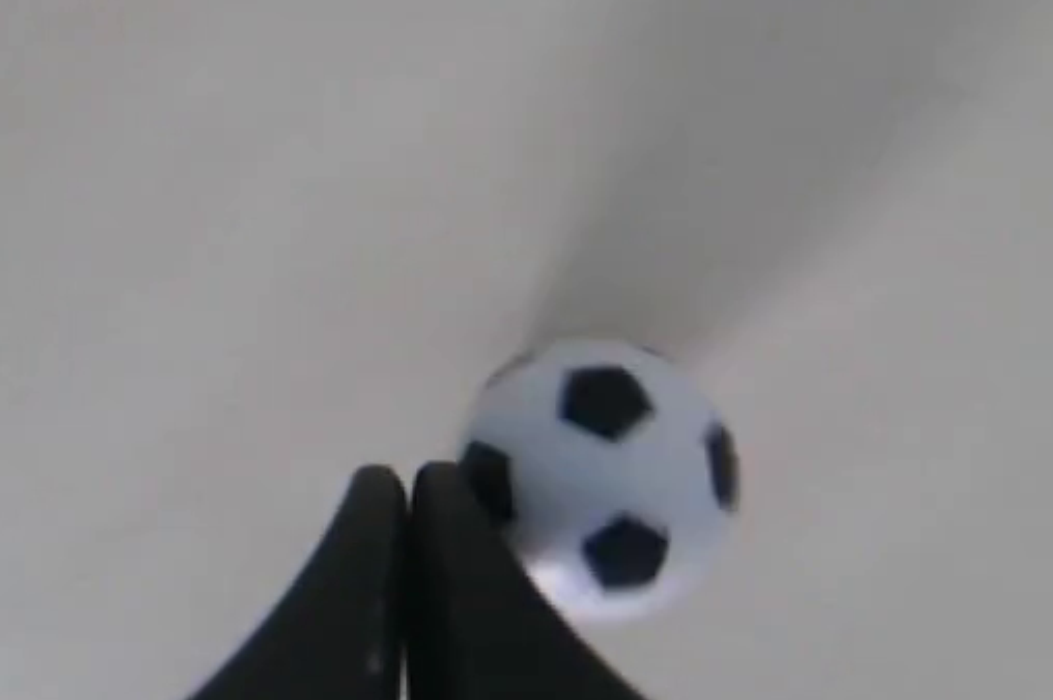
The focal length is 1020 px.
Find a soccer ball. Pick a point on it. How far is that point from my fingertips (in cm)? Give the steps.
Where the fingertips would meet: pixel (415, 540), depth ≈ 12.0 cm
Soccer ball: pixel (595, 454), depth ≈ 11.9 cm
Forward = object depth - fingertip depth = 11.9 - 12.0 = -0.1 cm
Right of the fingertips ≈ 2.1 cm
Down from the fingertips ≈ -1.0 cm
Straight-line distance = √(forward² + right² + down²) = √((-0.1)² + 2.1² + (-1.0)²) = 2.3 cm
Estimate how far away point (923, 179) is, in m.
0.14
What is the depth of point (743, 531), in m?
0.16
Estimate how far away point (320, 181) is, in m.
0.13
